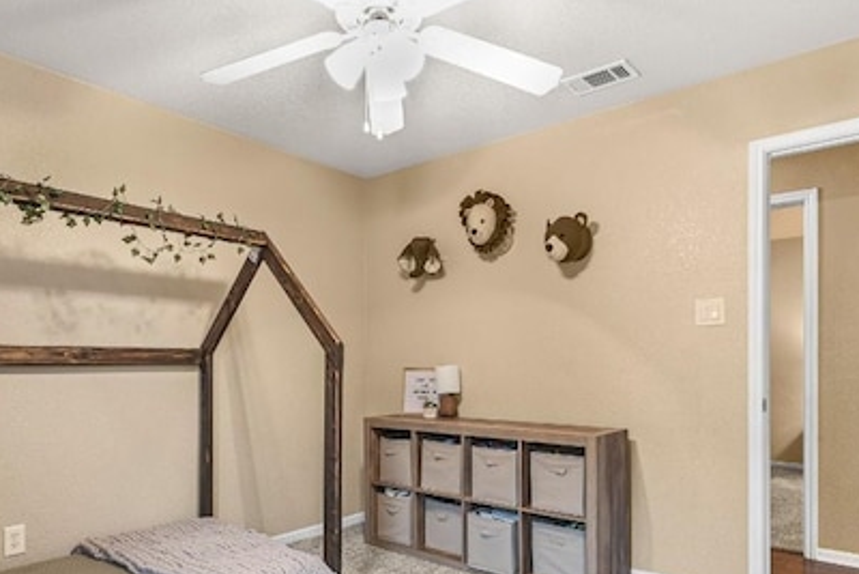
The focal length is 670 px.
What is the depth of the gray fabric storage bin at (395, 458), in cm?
382.6
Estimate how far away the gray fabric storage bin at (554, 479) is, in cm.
316.0
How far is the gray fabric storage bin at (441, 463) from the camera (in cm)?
362.7
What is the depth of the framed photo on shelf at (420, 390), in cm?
421.9
